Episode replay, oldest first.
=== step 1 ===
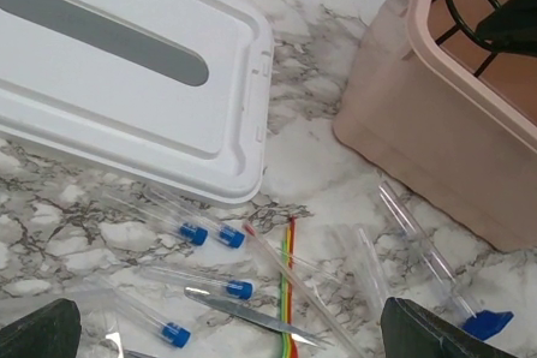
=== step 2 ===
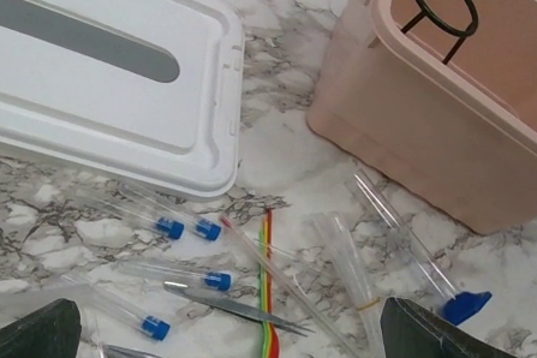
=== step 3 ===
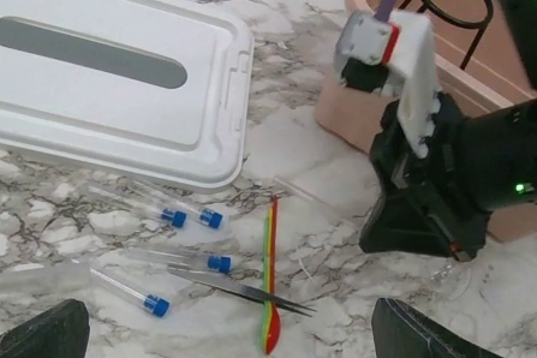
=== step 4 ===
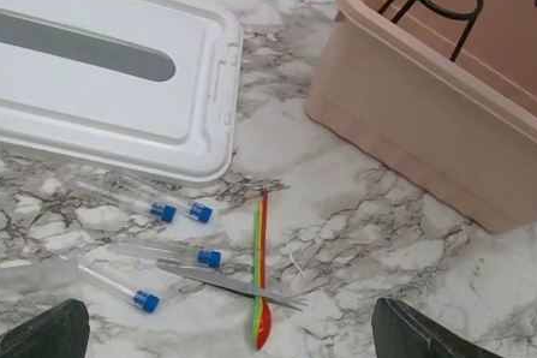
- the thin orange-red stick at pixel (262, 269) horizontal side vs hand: Right.
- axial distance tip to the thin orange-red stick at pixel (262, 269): 18.1cm.
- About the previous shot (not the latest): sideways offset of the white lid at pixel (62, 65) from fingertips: 15.9cm to the left.
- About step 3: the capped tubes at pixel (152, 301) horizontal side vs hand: Left.
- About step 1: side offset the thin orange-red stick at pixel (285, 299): 2.9cm to the right.
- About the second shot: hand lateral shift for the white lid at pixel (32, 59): 15.6cm to the left.
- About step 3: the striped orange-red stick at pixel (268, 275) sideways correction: 1.7cm to the right.
